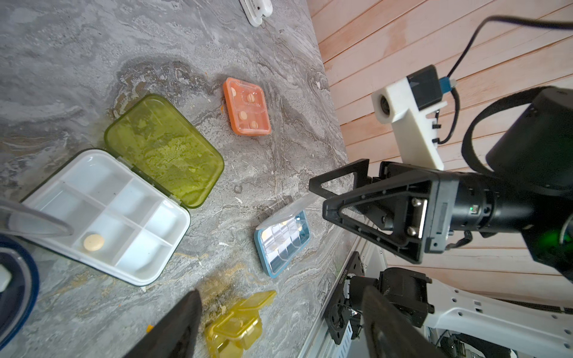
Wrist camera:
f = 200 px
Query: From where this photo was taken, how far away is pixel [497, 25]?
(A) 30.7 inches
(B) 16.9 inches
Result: B
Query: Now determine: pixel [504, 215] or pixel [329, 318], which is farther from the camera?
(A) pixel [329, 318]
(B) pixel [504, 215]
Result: A
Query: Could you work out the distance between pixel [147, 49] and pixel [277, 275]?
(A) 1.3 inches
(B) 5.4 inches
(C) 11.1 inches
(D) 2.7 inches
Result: C
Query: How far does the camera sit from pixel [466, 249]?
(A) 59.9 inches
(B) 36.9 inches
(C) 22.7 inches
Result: C
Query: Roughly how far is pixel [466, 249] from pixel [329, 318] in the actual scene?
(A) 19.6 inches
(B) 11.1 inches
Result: A
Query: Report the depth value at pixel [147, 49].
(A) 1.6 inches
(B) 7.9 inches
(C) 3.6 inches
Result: B
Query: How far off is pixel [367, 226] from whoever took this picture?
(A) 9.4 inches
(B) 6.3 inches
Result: B
